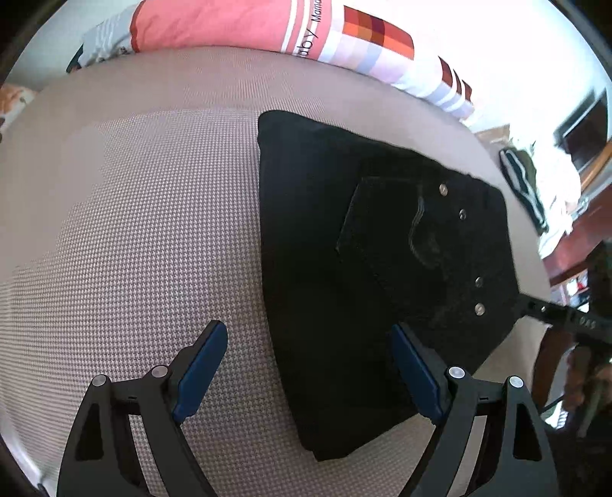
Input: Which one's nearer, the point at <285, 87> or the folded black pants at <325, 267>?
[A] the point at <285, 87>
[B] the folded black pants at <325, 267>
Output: [B]
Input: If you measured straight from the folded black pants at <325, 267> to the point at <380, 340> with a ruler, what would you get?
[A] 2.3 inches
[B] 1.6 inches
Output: [A]
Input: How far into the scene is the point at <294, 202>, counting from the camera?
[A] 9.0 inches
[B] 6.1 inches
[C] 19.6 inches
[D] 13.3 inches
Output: [B]
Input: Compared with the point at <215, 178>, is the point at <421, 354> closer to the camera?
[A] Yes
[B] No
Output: [A]
